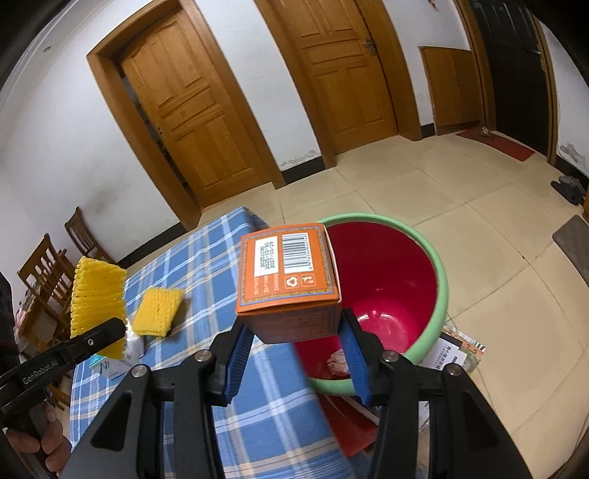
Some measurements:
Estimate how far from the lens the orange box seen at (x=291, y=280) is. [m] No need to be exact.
0.09 m
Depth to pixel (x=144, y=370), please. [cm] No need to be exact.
6 cm
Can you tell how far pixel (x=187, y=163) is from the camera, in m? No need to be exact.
1.82 m
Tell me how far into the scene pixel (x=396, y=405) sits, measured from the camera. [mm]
50 mm
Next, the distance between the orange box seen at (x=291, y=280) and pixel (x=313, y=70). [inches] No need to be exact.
78 in
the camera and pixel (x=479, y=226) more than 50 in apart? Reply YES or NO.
NO
